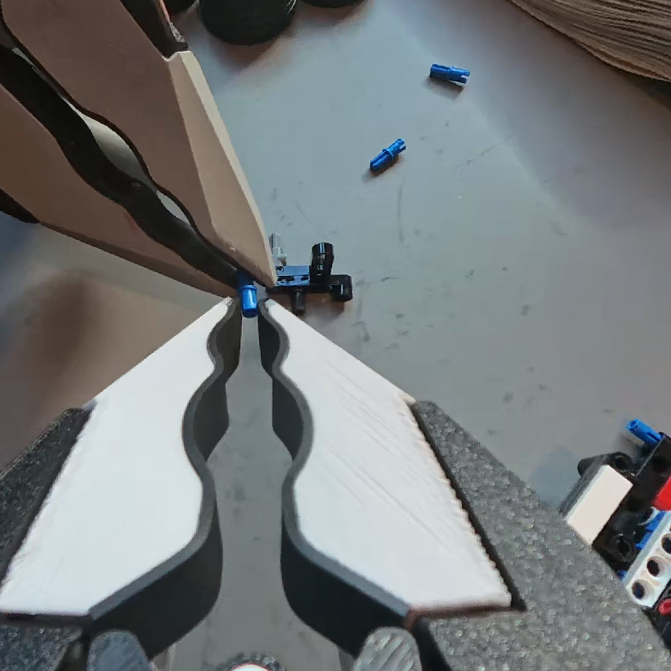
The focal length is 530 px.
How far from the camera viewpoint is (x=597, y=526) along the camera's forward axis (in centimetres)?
15.4

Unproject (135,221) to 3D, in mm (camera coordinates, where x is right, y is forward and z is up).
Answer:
(-55, 136, 30)

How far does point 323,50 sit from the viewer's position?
242mm

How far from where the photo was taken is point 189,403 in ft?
0.304

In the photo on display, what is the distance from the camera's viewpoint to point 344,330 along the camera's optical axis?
0.197 metres

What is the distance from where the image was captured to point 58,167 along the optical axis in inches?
5.11

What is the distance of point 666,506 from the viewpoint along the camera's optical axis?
17.9 cm

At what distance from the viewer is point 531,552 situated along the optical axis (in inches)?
2.93

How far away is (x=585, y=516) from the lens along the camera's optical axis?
0.155 m

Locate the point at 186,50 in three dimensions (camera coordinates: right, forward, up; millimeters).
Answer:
(-37, 126, 68)

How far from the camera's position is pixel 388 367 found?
0.193 metres

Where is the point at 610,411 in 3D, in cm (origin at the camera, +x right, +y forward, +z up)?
(9.0, 19.6, -2.7)
